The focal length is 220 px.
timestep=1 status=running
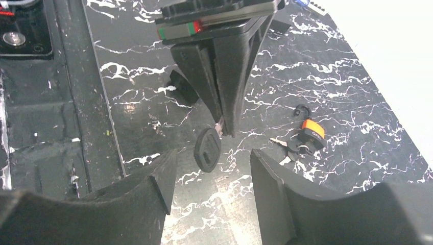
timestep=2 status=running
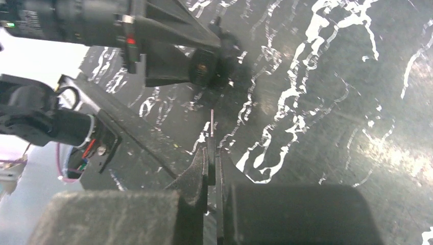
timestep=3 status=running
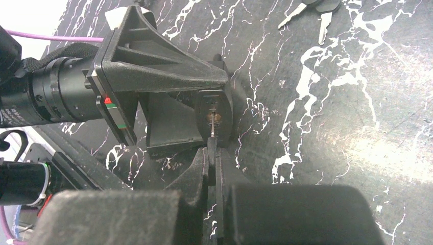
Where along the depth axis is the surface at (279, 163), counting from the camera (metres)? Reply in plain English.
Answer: The picture puts the surface at (279, 163) at a depth of 0.192 metres.
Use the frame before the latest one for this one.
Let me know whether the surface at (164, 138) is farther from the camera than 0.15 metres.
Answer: Yes.
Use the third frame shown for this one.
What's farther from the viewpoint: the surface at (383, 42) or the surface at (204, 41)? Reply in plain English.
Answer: Depth comparison of the surface at (383, 42) and the surface at (204, 41): the farther is the surface at (204, 41).
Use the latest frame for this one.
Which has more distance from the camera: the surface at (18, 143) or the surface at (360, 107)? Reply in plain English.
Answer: Between the surface at (18, 143) and the surface at (360, 107), the one that lies farther from the camera is the surface at (18, 143).
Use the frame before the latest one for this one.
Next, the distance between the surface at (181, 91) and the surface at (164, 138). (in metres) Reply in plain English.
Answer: From the surface at (181, 91) to the surface at (164, 138) it is 0.071 metres.
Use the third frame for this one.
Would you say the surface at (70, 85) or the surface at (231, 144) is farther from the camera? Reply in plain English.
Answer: Between the surface at (70, 85) and the surface at (231, 144), the more distant from the lens is the surface at (231, 144).
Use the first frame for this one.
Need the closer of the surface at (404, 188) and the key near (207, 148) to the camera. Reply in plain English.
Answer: Depth-wise, of the surface at (404, 188) and the key near (207, 148), the nearer is the surface at (404, 188).
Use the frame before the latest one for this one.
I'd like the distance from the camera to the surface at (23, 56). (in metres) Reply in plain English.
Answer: Along the camera's viewing axis, the surface at (23, 56) is 0.550 metres out.
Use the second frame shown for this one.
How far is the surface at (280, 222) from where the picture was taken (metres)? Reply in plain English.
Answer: The picture puts the surface at (280, 222) at a depth of 0.031 metres.
